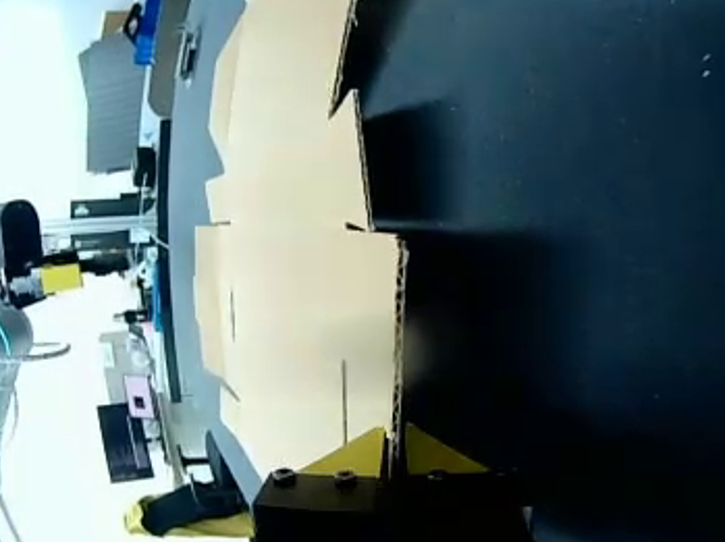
I need the actual distance from the point at (67, 181) to the point at (82, 405), not the on-screen one.
1670 mm

What distance separates the point at (44, 119) from the camera?
2479 mm

Is the point at (293, 339) nearer to the point the photo was taken from than the point at (82, 405)? (Y/N)
Y

distance from camera to the point at (300, 410)?
184 mm

Checking: how far is the point at (607, 351) from my camera right now?
74 mm

Find the distance between the point at (67, 181) and the camera.
2625 mm

In this picture, how far from the camera is the point at (551, 316)?
86 mm

